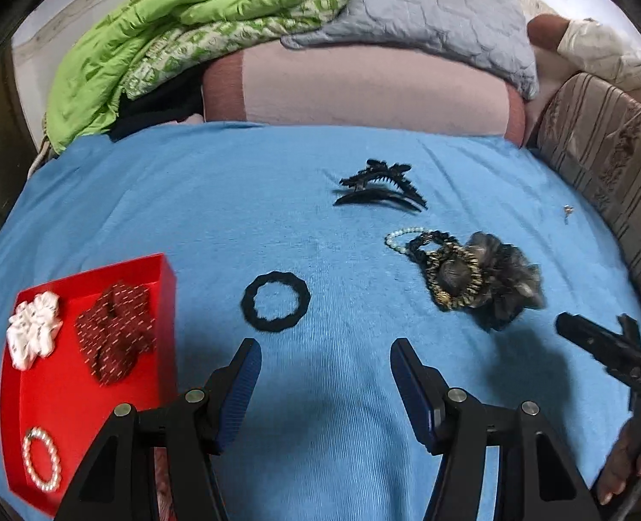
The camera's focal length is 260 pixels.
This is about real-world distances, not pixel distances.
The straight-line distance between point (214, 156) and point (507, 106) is 68.0 cm.
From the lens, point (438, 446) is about 5.8 cm away.
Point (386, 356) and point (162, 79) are 63.1 cm apart.
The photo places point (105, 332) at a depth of 15.3 cm.
